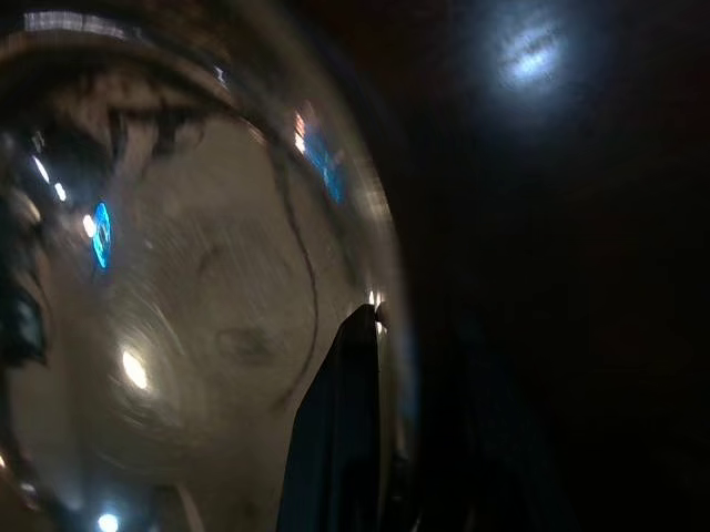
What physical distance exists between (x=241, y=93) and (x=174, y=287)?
59 mm

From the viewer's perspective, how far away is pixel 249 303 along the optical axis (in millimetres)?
119

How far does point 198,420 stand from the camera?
13.0 centimetres

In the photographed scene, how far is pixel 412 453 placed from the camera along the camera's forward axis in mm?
76

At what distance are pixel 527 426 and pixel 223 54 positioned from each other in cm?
9.6

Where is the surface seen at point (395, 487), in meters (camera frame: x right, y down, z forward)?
(0.007, 0.038, 0.075)

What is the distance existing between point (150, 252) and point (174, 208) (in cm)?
1.7

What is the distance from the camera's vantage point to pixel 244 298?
120 millimetres

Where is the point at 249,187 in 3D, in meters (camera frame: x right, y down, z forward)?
(-0.027, -0.019, 0.115)

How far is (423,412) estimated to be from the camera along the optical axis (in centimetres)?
7.7

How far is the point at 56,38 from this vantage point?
11.3cm

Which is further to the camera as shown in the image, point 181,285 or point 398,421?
point 181,285

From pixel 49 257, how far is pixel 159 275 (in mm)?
46

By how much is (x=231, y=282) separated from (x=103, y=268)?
50 millimetres

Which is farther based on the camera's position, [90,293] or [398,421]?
[90,293]

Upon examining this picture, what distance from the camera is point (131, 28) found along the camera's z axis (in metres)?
0.105

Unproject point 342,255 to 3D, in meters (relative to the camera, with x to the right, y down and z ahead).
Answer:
(-0.003, -0.001, 0.101)

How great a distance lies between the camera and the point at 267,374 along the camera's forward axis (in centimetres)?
12.0

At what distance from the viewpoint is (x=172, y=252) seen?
0.425 ft

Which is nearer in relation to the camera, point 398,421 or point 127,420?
point 398,421

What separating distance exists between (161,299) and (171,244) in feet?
0.057
